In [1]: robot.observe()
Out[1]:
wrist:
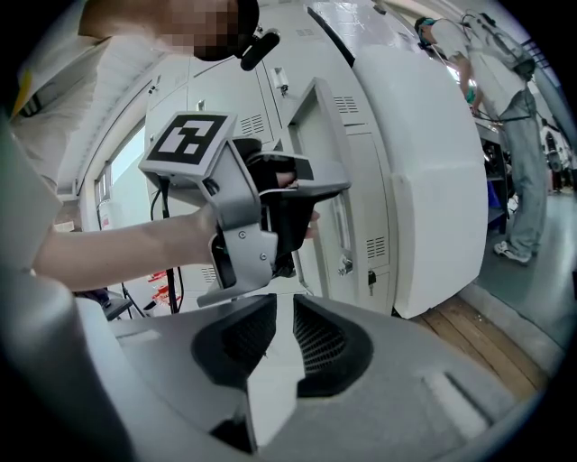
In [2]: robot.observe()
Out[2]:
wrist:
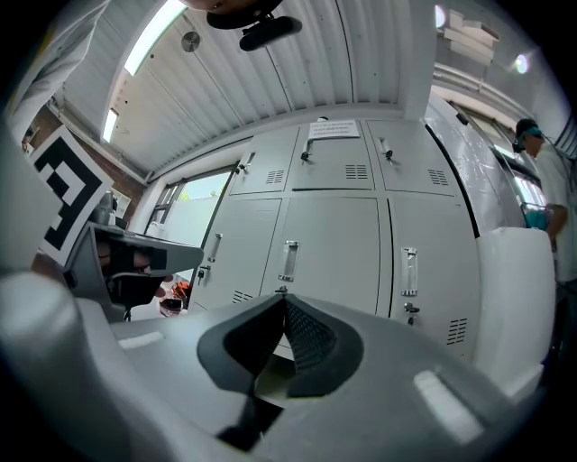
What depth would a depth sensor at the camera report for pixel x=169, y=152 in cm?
207.7 cm
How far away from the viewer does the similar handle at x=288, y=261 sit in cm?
35.0 cm
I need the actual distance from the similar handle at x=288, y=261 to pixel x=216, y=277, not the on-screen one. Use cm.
25.3 cm
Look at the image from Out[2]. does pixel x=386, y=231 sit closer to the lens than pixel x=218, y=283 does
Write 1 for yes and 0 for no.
1
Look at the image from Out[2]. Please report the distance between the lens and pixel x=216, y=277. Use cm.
40.5 cm
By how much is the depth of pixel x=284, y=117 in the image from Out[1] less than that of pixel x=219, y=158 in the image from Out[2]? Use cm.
153.0 cm
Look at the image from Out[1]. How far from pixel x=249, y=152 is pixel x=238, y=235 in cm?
7.4 cm
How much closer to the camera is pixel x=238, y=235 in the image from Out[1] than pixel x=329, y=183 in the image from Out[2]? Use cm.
28.7 cm
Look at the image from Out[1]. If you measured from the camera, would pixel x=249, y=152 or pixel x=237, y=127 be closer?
Pixel x=249, y=152
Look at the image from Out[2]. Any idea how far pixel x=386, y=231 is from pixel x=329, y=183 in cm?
21.3 cm
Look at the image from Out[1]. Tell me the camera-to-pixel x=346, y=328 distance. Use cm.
4.6 cm
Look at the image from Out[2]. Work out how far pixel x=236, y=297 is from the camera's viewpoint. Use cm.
35.8 cm
